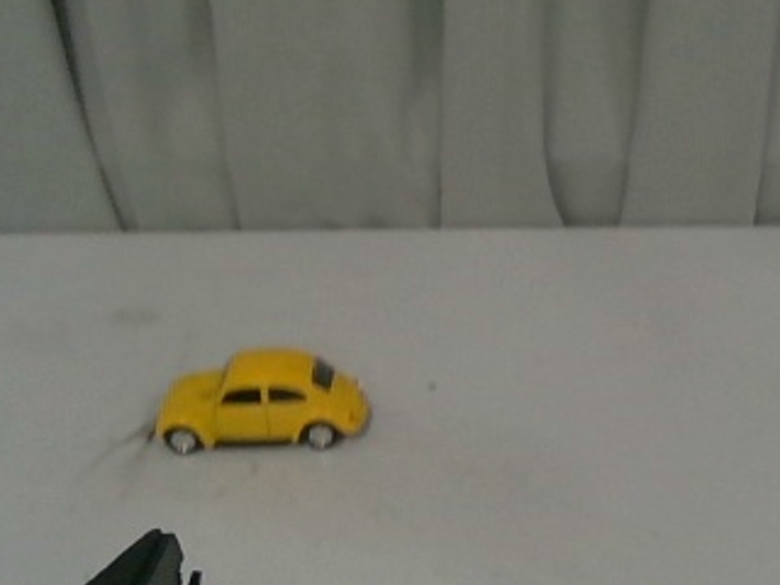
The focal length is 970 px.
the toy @ (x=274, y=393) actual length ... 11 centimeters.
gripper opening for the toy @ (x=274, y=393) ... 5 centimeters.
viewer distance to the toy @ (x=274, y=393) ... 49 centimeters.
